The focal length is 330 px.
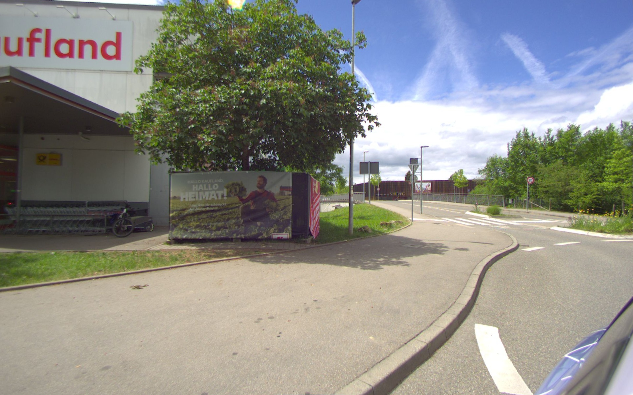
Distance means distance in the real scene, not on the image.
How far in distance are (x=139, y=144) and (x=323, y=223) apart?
28.1 feet

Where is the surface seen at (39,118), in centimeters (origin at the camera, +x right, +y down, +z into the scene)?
(-1046, -278, 1256)

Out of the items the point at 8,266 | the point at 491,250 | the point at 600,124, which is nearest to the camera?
the point at 8,266

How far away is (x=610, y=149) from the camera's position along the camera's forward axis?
1285 inches

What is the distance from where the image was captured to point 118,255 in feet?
23.9

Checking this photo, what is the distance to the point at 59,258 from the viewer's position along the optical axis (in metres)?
6.95

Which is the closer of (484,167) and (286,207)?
(286,207)

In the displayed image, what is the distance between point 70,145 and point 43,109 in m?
4.70

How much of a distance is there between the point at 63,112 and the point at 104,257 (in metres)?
7.41

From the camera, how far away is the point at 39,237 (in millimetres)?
11215

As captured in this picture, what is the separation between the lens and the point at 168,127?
7970 mm

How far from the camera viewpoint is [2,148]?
48.9 feet

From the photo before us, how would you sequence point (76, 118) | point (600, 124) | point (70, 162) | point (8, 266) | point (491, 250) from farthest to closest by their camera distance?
point (600, 124), point (70, 162), point (76, 118), point (491, 250), point (8, 266)

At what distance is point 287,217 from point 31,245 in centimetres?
750

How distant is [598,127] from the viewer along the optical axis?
33.4m

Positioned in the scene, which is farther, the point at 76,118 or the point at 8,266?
the point at 76,118

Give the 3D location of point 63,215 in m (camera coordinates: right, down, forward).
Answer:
(-9.43, 0.80, 12.40)

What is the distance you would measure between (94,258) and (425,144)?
22.8 m

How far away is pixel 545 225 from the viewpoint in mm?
18287

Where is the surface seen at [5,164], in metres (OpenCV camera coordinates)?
(-14.31, -1.30, 15.27)

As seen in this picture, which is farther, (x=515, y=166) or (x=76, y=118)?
(x=515, y=166)

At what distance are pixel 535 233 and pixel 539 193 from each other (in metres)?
25.8

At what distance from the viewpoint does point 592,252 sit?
9453mm
